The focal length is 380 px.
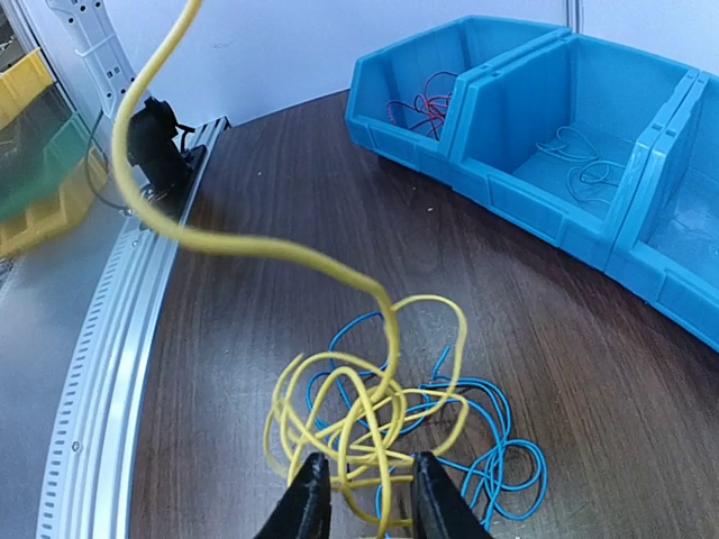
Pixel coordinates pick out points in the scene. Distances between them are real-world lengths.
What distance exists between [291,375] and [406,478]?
115 millimetres

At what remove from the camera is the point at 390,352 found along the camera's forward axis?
26.4 cm

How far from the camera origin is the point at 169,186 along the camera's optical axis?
1.632 feet

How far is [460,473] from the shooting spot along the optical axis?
0.199m

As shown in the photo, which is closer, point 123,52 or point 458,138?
point 458,138

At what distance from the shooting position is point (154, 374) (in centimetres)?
30.0

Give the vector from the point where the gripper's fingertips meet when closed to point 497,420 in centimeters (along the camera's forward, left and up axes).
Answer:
(12.3, -8.0, -4.1)

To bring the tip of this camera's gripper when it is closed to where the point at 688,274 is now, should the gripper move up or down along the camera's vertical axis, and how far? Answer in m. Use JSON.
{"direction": "up", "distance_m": 0.050}

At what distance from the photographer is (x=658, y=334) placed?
21.5 centimetres

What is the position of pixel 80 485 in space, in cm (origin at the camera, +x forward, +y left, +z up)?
(23.2, 25.1, -19.3)

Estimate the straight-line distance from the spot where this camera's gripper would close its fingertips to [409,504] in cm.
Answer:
13.4

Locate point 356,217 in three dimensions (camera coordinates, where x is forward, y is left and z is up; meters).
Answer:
(0.372, 0.008, 0.049)

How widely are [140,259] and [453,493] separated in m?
0.462

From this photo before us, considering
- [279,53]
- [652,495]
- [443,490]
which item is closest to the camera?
[443,490]

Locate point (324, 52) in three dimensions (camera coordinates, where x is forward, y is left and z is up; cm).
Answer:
(59.4, 7.2, 37.6)

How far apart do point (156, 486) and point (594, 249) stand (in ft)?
1.200

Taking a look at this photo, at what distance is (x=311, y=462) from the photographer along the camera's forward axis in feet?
0.277

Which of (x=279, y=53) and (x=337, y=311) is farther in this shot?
(x=279, y=53)

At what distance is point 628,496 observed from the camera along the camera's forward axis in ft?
0.516

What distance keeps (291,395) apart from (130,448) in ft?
0.509

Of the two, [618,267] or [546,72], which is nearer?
[618,267]

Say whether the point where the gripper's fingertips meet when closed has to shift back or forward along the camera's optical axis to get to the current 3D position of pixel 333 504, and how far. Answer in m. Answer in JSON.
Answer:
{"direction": "forward", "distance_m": 0.110}

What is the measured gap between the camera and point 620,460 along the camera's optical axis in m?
0.173

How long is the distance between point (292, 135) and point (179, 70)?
0.959 feet

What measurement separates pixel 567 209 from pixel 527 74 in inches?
5.87

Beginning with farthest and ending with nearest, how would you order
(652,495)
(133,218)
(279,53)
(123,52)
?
(279,53), (133,218), (123,52), (652,495)

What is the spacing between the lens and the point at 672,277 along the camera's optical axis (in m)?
0.185
